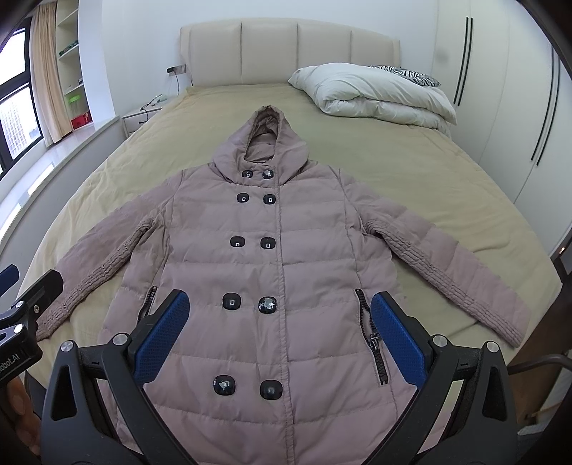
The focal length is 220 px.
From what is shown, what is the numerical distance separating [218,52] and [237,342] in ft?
6.028

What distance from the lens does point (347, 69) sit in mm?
853

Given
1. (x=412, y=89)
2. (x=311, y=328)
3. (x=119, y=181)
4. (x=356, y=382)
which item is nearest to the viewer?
(x=356, y=382)

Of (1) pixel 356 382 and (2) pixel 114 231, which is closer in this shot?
(1) pixel 356 382

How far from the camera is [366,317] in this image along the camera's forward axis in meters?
0.271

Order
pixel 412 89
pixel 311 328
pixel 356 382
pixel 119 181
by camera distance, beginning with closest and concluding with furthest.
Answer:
1. pixel 356 382
2. pixel 311 328
3. pixel 119 181
4. pixel 412 89

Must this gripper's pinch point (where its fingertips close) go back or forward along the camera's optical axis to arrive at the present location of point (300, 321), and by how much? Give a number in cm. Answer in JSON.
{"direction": "forward", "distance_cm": 13.5}

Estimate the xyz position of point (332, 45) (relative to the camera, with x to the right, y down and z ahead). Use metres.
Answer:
(0.413, -1.412, 1.215)

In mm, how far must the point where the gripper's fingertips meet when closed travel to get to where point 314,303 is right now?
172

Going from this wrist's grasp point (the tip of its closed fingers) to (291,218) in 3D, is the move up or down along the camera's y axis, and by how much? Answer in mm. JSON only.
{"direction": "up", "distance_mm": 58}

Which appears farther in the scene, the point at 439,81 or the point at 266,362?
the point at 439,81

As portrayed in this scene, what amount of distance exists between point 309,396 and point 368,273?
0.658ft

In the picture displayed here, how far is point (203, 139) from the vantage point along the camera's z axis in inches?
27.24

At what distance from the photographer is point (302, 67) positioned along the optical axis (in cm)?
134.0

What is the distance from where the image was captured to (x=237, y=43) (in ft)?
3.928

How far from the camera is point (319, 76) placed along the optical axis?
36.77 inches

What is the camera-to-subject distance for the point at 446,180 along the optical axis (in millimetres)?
565

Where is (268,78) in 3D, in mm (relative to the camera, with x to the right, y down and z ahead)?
(-76, -1160, 1405)

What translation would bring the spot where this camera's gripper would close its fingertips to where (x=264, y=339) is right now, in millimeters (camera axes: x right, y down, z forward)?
(-18, 95, 116)

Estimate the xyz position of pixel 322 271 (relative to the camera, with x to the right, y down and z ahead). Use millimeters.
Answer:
(64, 60, 317)

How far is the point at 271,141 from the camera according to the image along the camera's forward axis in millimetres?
617

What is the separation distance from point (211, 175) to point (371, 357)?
18.40 inches

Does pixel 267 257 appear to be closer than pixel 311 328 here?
No

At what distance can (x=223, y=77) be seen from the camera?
1.380m

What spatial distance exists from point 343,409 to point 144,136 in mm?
1072

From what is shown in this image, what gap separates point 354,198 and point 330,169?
107mm

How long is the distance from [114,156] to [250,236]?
71.6cm
